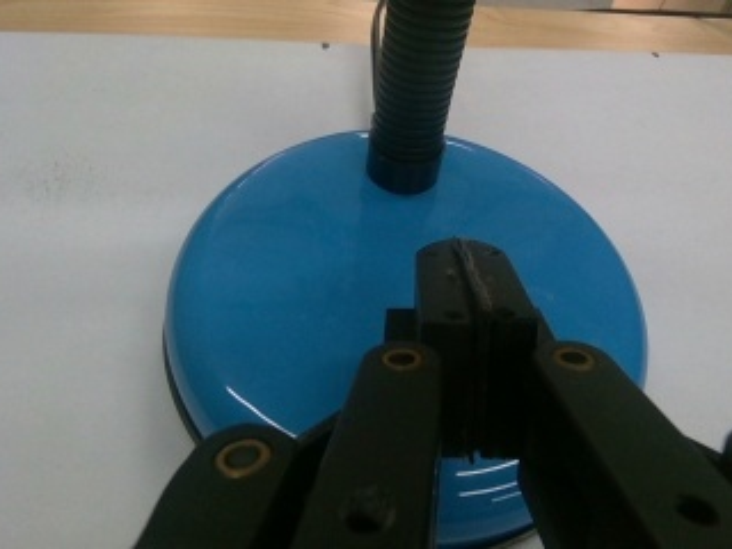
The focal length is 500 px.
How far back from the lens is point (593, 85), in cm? 26.9 centimetres
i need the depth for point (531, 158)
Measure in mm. 221 millimetres
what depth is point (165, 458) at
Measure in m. 0.129 metres
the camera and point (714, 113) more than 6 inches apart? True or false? true
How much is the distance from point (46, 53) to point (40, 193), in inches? 4.0 inches
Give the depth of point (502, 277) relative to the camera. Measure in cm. 8.9 centimetres
